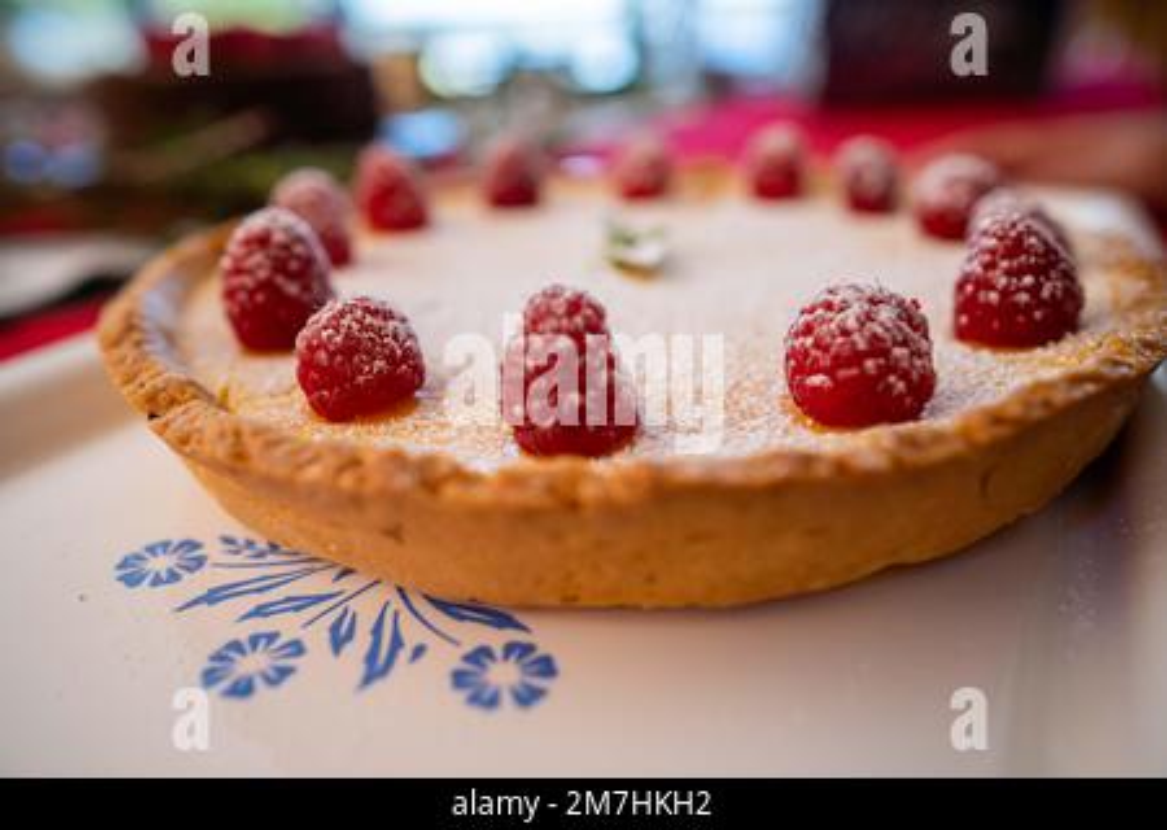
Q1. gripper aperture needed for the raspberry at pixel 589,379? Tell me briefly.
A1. Roughly 1.8 centimeters.

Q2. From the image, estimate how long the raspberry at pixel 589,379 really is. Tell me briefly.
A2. close to 2.6 centimeters

